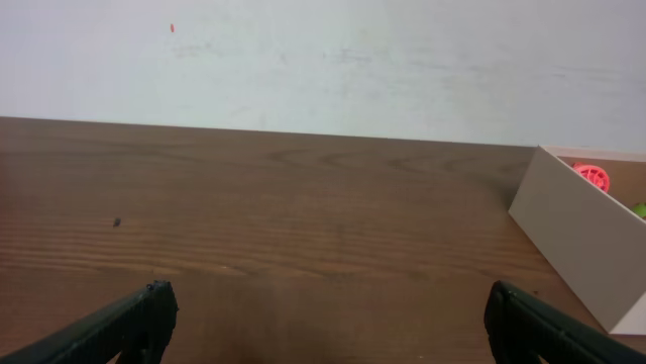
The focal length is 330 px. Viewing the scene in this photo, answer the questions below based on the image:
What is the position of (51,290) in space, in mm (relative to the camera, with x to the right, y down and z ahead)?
(-240, 94, 284)

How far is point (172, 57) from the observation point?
1.721ft

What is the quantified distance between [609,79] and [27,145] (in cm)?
98.1

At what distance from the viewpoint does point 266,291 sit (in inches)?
11.94

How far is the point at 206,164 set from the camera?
1.595 feet

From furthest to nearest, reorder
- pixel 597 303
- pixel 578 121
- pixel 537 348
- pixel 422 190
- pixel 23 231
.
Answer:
pixel 578 121
pixel 422 190
pixel 23 231
pixel 597 303
pixel 537 348

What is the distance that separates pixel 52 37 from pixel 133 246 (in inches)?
15.76

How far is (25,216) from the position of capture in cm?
35.9

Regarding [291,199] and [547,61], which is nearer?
[291,199]

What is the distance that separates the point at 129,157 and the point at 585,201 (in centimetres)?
57.8

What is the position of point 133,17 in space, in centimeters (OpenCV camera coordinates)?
(-29.1, -25.0, 49.2)

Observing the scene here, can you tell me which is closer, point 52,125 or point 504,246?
point 504,246

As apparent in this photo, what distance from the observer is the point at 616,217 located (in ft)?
0.941

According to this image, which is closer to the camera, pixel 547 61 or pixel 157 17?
pixel 157 17

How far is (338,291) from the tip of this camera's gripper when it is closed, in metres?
0.226

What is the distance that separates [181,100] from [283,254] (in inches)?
14.56

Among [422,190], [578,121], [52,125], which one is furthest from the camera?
[578,121]

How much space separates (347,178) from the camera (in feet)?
1.597

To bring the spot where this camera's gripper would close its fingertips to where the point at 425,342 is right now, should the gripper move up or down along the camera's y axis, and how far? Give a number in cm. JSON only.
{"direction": "down", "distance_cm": 9.9}

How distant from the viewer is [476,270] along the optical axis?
1.144 ft

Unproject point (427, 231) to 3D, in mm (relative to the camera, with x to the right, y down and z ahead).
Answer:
(124, 58, 398)

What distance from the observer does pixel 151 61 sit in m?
0.527

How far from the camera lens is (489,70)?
568 mm

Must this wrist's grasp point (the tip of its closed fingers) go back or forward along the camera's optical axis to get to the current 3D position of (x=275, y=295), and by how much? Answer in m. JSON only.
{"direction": "forward", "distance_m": 0.204}

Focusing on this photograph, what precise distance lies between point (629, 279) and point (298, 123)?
48.5 cm

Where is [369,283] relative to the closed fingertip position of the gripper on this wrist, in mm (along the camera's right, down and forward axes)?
(44, 65, 227)

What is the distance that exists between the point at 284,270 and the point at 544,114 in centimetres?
58.7
